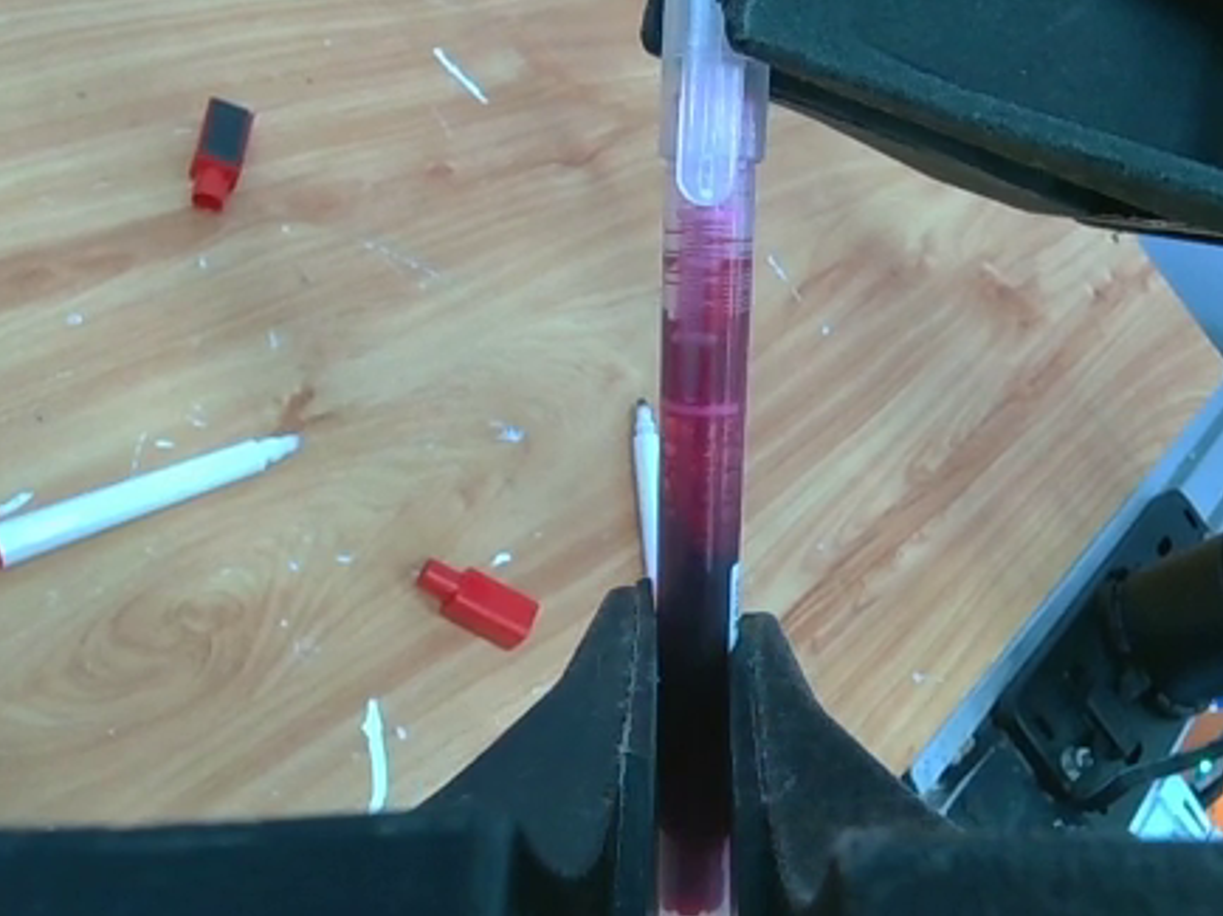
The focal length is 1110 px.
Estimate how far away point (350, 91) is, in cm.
36.7
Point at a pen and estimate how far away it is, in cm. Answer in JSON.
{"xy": [15, 539], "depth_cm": 24.9}
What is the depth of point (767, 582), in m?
0.382
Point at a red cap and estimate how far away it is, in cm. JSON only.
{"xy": [483, 607], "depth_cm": 30.6}
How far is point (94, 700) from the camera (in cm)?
25.3
